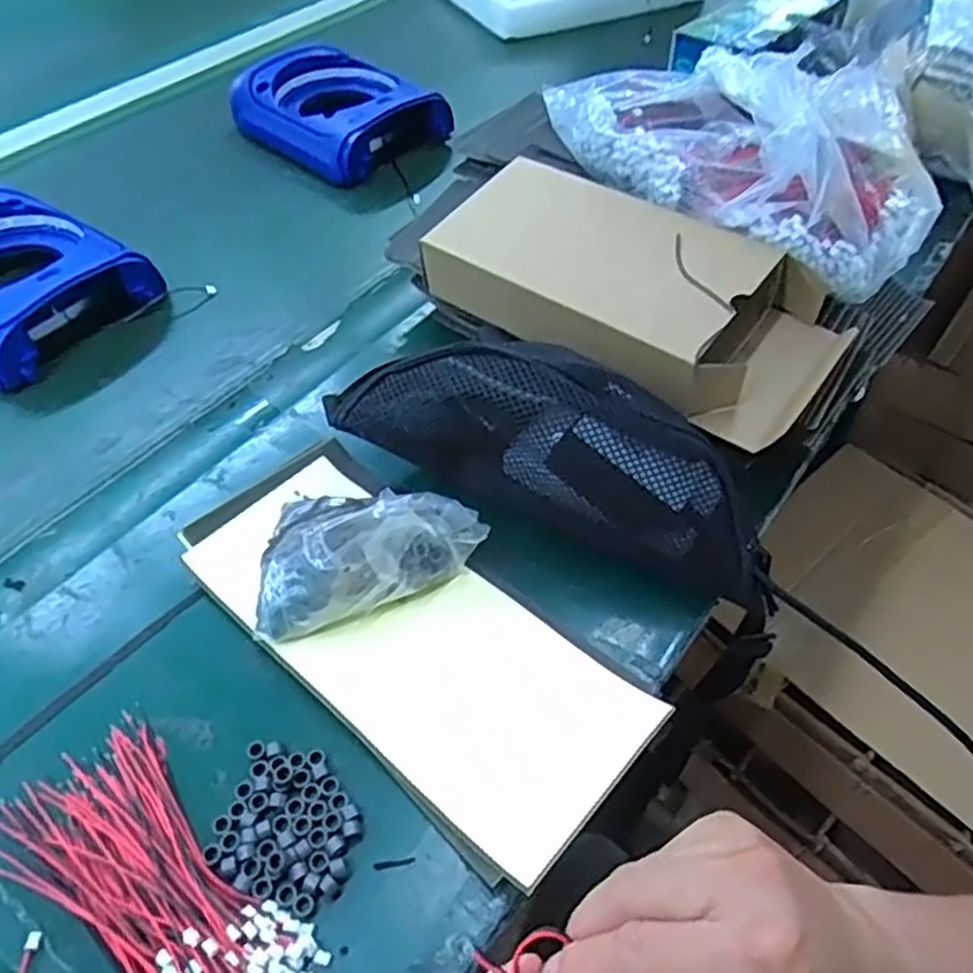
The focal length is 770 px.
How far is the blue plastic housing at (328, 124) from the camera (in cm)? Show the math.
Opposite edges: (259, 63), (442, 143)
Actual size ≈ 22.6 cm
Size in pixels = √((442 − 259)² + (143 − 63)²) = 200 px
Depth = focal length × actual size ÷ size in pixels = 770 × 22.6 ÷ 200 = 87.0 cm
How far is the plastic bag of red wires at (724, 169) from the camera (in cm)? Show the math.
Opposite edges: (545, 91), (903, 267)
Actual size ≈ 29.9 cm
Size in pixels = √((903 − 545)² + (267 − 91)²) = 399 px
Depth = focal length × actual size ÷ size in pixels = 770 × 29.9 ÷ 399 = 57.7 cm
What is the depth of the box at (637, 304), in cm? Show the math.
Opposite edges: (462, 203), (823, 381)
Actual size ≈ 29.4 cm
Size in pixels = √((823 − 462)² + (381 − 203)²) = 402 px
Depth = focal length × actual size ÷ size in pixels = 770 × 29.4 ÷ 402 = 56.3 cm
